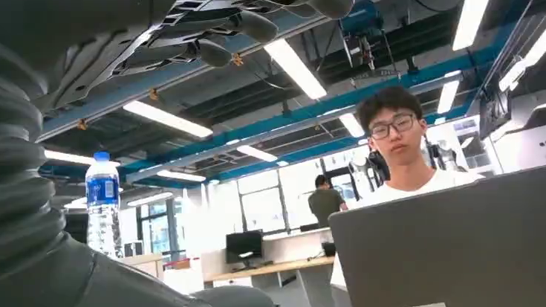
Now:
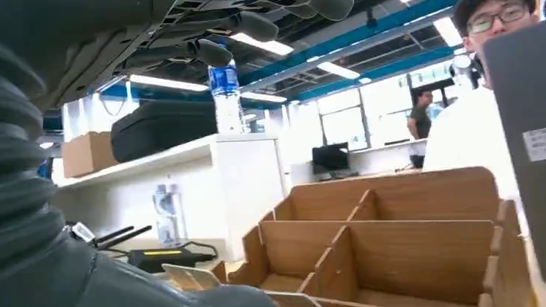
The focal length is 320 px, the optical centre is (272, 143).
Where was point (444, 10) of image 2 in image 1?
[348, 108]
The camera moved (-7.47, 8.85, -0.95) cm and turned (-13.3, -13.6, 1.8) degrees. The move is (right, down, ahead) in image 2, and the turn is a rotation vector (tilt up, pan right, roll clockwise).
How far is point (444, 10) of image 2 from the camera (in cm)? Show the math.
Match in image 1: (348, 108)
Lens distortion: small
With the camera's turn undone = (348, 108) rotated by (13.3, 13.6, -1.8) degrees = (440, 18)
Parallax in y = 18 - 10 = 8 px, too small to triangulate
Estimated depth ≈ 322.5 cm
